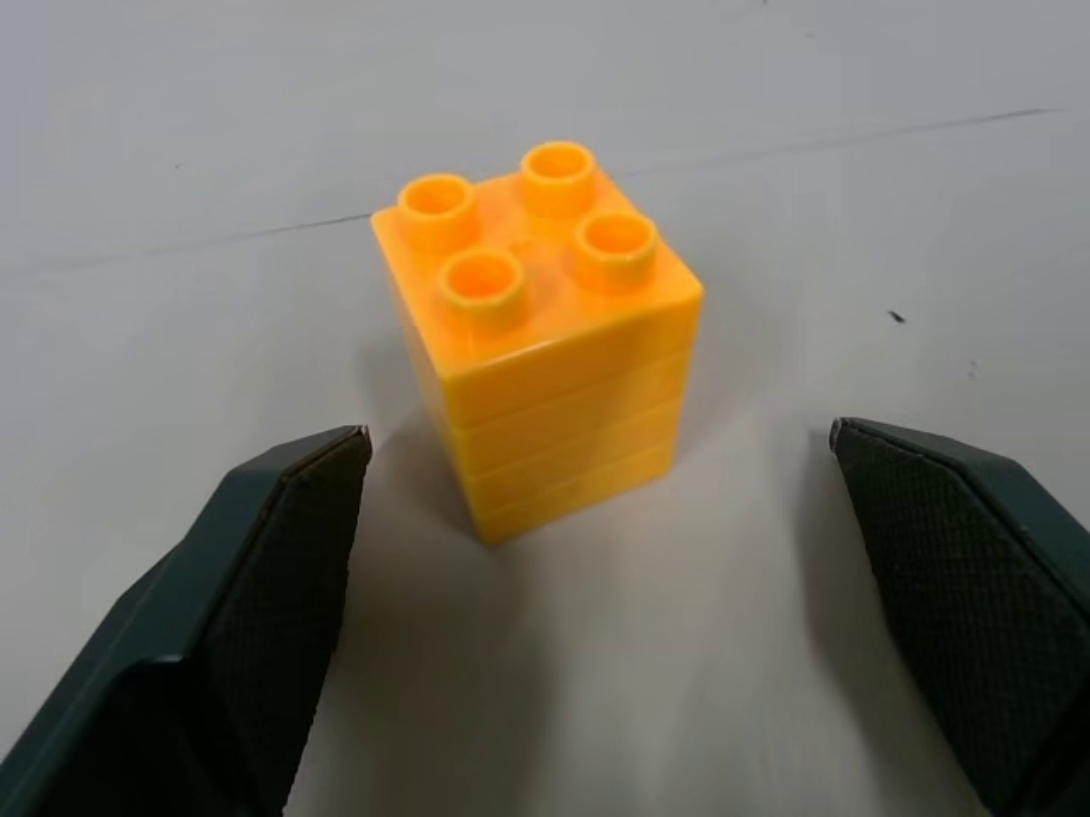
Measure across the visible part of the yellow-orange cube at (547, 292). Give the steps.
Actual size ≈ 5.1 cm
Edges: (507, 176), (616, 492)
Size in pixels = √((616 − 507)² + (492 − 176)²) = 334 px
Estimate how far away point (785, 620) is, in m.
0.095
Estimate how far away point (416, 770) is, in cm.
8.5
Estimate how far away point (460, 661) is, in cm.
9.4
